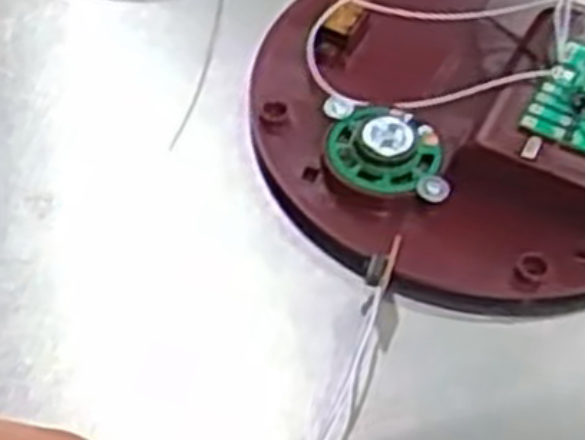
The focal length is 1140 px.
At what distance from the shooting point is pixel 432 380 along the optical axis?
1317 millimetres

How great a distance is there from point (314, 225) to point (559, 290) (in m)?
0.061

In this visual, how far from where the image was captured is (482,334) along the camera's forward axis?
126.2cm

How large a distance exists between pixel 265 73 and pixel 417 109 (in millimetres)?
46

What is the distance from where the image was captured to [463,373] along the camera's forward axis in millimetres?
1304

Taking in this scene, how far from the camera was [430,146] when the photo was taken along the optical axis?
29.8 cm

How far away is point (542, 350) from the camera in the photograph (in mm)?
1259

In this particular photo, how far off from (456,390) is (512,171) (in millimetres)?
1070

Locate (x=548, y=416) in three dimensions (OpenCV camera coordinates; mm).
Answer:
(291, 225, 1323)

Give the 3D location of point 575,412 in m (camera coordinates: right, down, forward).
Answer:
(0.317, 0.217, 1.307)

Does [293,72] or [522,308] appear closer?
[522,308]

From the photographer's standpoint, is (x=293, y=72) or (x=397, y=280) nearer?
(x=397, y=280)

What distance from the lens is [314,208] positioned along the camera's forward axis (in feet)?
0.958

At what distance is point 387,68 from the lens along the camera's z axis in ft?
1.079

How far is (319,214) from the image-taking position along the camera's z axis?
0.292 m

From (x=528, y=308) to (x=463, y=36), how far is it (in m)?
0.087

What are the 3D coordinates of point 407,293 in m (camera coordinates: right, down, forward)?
(0.028, 0.018, 0.282)

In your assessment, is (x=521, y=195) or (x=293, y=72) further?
(x=293, y=72)

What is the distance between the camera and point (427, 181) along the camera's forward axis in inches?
11.36

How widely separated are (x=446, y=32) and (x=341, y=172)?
0.063m

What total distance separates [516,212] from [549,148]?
0.057ft
